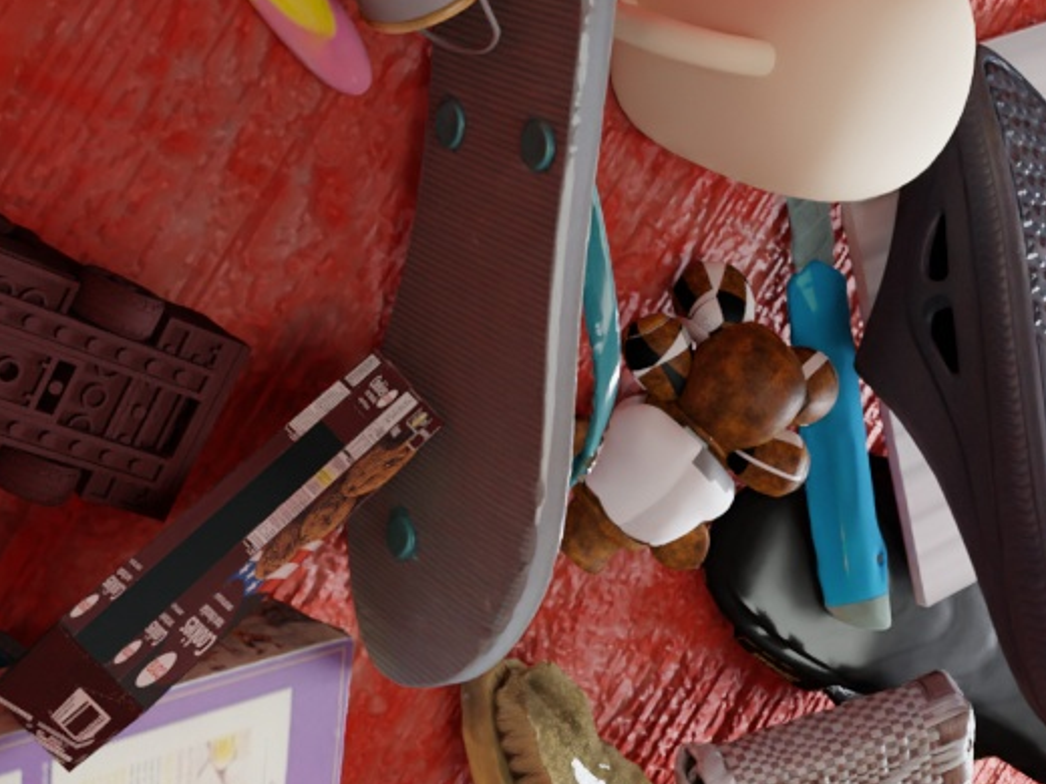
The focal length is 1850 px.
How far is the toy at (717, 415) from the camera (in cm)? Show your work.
Endpoints: (694, 260), (595, 572)
Physical size ≈ 11.9 cm
Size in the image = √((694 − 595)² + (572 − 260)²) = 327 px
Distance from the camera = focal length × physical size / size in the image = 1850 × 11.9 / 327 = 67.3 cm
